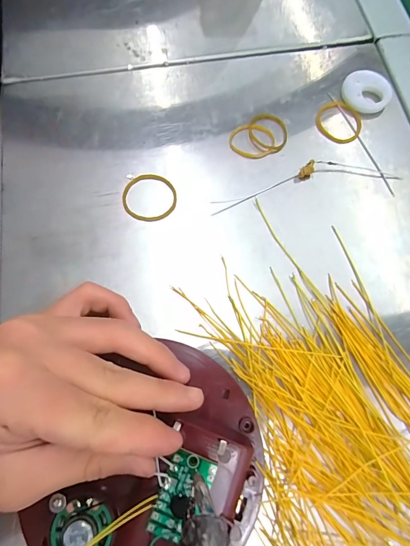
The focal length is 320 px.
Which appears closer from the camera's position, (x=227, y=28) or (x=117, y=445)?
(x=117, y=445)

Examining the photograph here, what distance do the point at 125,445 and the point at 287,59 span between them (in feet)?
0.943

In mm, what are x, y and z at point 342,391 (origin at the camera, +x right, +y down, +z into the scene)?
(77, 66, 179)

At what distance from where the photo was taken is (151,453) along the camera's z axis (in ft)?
0.437

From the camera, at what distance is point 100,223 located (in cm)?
21.0

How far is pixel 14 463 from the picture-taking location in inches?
4.81

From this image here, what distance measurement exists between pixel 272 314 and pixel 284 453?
75mm

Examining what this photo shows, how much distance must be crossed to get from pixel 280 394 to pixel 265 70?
24.0 cm

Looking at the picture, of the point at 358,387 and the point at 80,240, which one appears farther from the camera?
the point at 80,240

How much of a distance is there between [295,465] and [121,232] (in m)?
0.167

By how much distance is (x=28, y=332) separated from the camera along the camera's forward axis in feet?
0.434

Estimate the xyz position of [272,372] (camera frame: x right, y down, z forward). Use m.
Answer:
(0.038, 0.056, 0.180)

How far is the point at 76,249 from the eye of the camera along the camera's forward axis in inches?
7.94

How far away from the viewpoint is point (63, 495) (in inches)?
6.11

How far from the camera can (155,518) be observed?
0.143 m

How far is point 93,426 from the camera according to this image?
122 mm

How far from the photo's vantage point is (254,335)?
19.0 cm

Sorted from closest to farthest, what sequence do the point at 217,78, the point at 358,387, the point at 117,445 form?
1. the point at 117,445
2. the point at 358,387
3. the point at 217,78

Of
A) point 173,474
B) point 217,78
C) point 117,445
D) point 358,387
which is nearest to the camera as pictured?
point 117,445

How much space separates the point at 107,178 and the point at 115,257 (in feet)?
0.296

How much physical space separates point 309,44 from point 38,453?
12.98 inches

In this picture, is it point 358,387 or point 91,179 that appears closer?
point 358,387

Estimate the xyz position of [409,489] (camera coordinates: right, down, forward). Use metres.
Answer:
(0.105, 0.112, 0.165)
